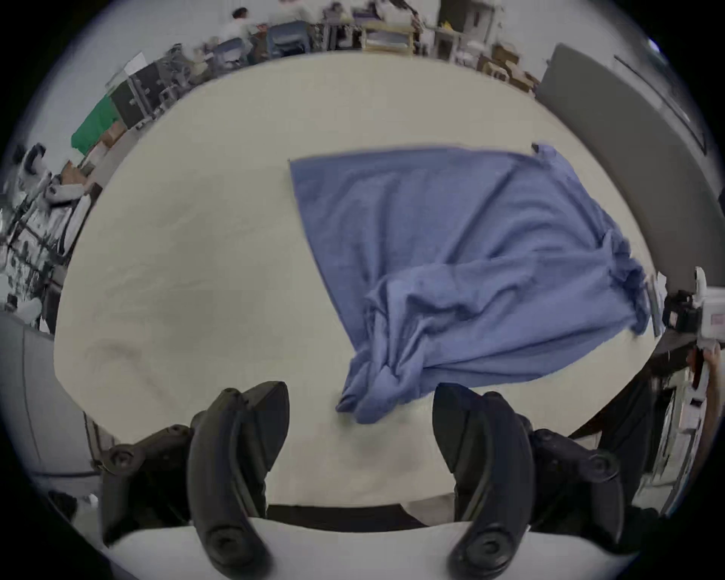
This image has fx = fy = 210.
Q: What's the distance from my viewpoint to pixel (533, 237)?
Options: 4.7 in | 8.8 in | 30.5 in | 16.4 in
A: 8.8 in
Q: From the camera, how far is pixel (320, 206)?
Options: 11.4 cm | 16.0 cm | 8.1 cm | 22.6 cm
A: 22.6 cm
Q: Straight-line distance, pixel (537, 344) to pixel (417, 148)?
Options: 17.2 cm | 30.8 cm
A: 30.8 cm
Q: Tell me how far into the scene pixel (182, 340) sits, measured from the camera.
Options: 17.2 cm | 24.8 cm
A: 17.2 cm
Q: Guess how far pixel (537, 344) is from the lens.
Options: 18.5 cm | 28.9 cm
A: 18.5 cm
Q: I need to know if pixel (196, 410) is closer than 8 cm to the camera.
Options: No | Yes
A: No
